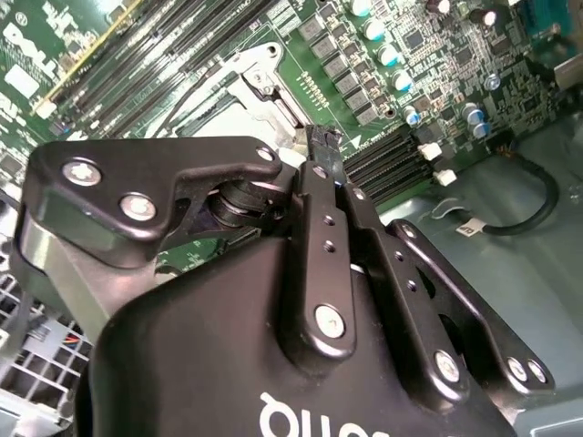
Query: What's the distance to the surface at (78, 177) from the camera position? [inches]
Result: The camera is 2.8 inches from the surface at (78, 177).
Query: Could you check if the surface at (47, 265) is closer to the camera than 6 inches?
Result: yes
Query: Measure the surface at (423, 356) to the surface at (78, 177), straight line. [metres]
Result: I'd say 0.077 metres.
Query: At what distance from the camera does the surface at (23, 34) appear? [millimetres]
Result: 174 millimetres.
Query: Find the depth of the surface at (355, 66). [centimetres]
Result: Looks like 17.9 centimetres.
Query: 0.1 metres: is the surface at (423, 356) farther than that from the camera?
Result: no
